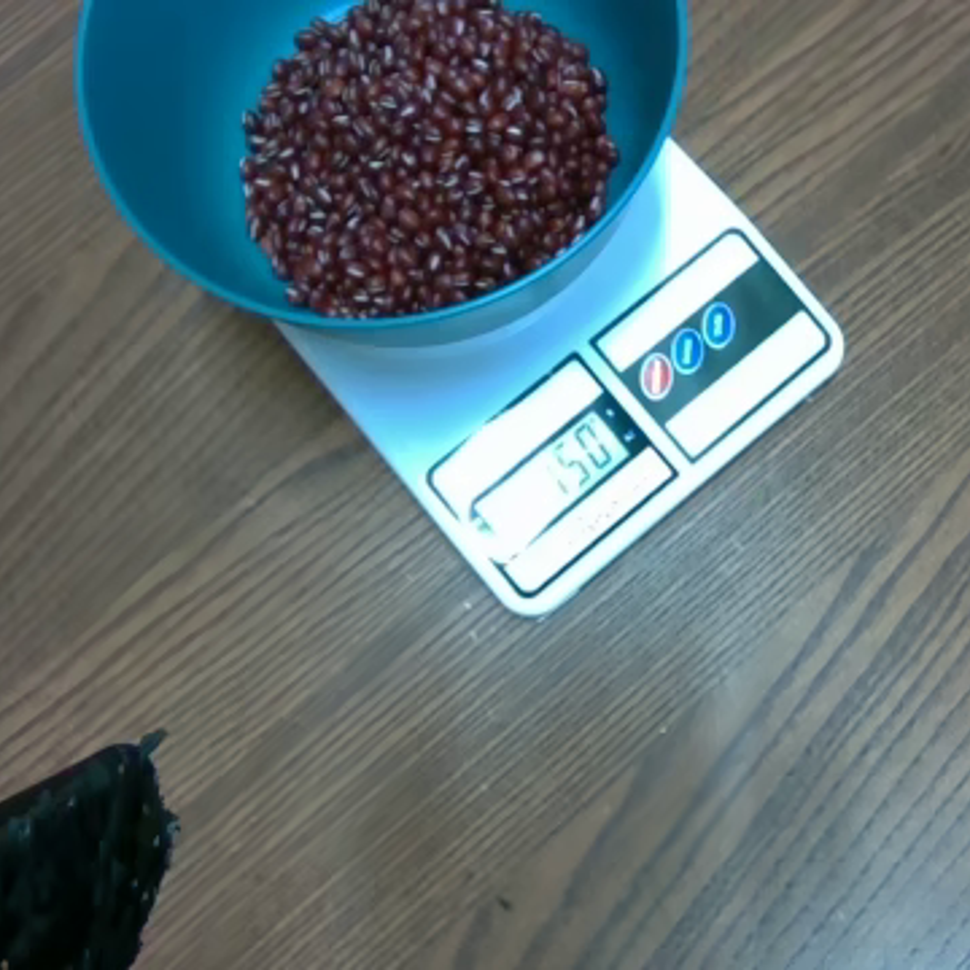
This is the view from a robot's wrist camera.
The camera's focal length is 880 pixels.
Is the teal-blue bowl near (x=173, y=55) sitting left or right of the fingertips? left
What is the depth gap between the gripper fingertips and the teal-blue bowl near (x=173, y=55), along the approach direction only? roughly 22.6 cm
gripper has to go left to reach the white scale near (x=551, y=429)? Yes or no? yes
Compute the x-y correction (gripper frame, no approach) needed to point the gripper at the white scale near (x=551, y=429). left: 1.4 cm, down: 4.2 cm
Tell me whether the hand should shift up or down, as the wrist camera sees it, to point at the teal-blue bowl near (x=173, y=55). up
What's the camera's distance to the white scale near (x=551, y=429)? roughly 29.9 cm
